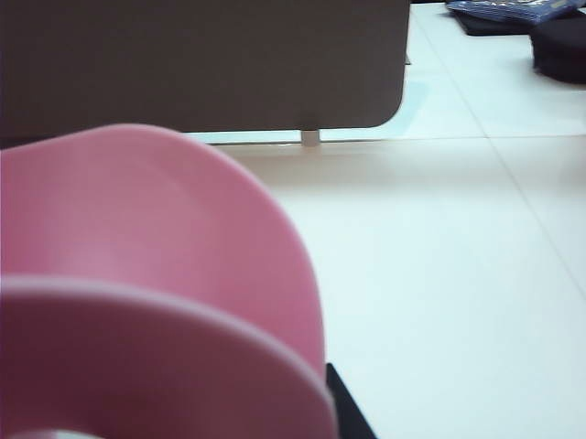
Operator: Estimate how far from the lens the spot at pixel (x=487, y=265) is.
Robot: 12.5 inches.
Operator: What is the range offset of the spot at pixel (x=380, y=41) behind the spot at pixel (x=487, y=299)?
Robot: 4.7 inches.
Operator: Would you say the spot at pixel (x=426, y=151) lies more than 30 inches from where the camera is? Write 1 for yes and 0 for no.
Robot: 0
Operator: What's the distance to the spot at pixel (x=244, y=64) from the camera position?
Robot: 17.0 inches.
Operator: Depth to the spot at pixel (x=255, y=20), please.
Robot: 15.9 inches.
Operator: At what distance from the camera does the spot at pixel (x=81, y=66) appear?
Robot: 17.5 inches.
